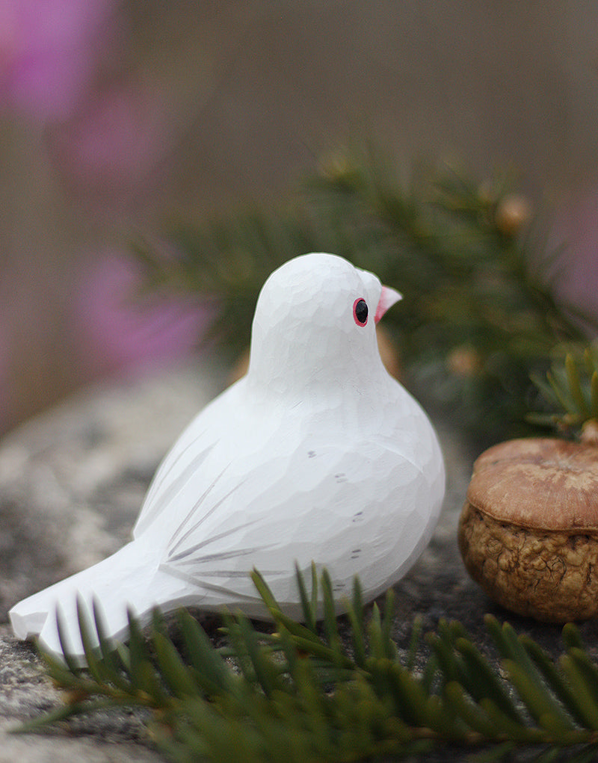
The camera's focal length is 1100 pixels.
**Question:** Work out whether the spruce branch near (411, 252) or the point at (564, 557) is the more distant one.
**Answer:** spruce branch near (411, 252)

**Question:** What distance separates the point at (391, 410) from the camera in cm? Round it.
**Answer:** 16

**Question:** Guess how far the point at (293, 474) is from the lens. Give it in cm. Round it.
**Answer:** 15

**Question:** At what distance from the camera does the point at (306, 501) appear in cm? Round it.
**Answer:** 15

